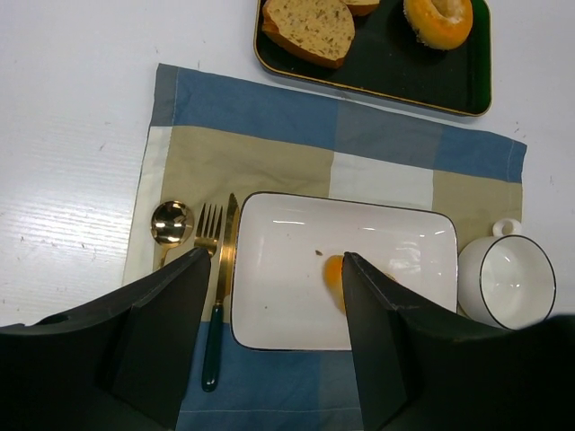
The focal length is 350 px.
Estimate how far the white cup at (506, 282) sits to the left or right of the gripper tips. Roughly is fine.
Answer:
Right: 27cm
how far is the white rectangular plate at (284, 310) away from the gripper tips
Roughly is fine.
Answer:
About 23cm
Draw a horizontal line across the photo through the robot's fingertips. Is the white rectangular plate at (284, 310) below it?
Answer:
Yes
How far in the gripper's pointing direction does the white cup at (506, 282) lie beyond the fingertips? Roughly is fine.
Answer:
About 13cm
